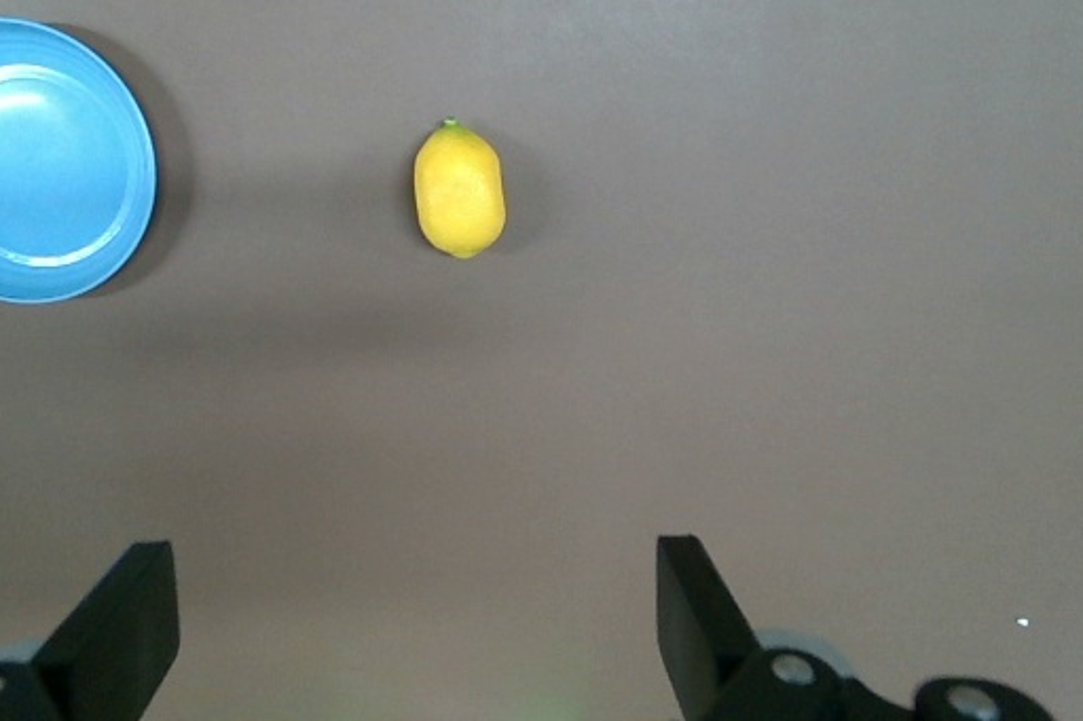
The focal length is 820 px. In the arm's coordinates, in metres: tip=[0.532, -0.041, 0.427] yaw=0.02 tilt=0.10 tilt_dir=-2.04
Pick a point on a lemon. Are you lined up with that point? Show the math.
Lemon: pixel (460, 193)
Where the gripper would land: (478, 223)
Offset right in the picture ~ -0.012 m
Offset up in the picture ~ 0.021 m
Picture right, in the arm's axes = (cos(yaw), sin(yaw)) = (cos(0.02), sin(0.02)) = (1.000, 0.020)
Picture up, in the arm's axes = (-sin(yaw), cos(yaw)) = (-0.020, 1.000)
Move = offset right * picture right + offset up * picture up = -0.012 * (1.000, 0.020) + 0.021 * (-0.020, 1.000) = (-0.012, 0.021) m
Target = tip + move = (0.532, -0.041) + (-0.012, 0.021) = (0.520, -0.020) m
Length of the move = sqrt((-0.012)**2 + 0.021**2) = 0.024 m
Lined up (within 0.02 m)? 0.024 >= 0.02, so no
